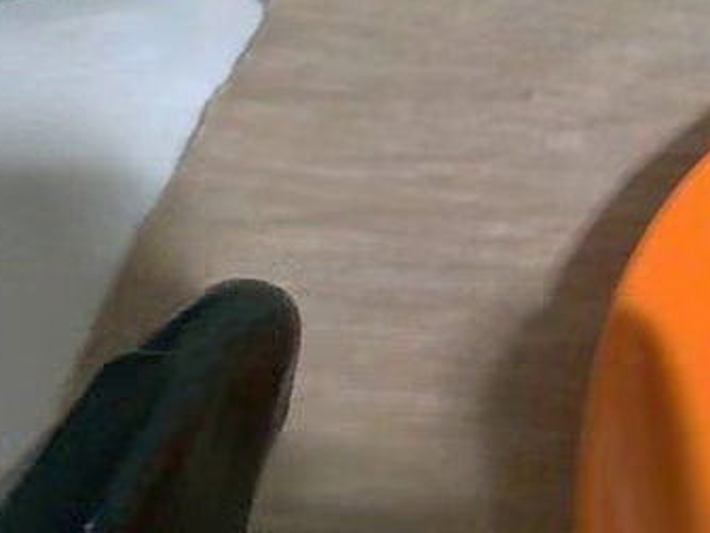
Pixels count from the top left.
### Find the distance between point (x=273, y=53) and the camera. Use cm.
Looks like 20.6 centimeters.

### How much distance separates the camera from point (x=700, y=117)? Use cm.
Around 18.3 centimeters.

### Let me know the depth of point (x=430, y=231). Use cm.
It's roughly 16.6 centimeters from the lens.

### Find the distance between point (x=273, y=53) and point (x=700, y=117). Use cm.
Somewhere around 10.0 centimeters.

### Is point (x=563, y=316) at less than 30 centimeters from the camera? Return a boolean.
true

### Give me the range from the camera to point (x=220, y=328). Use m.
Estimated at 0.086 meters.

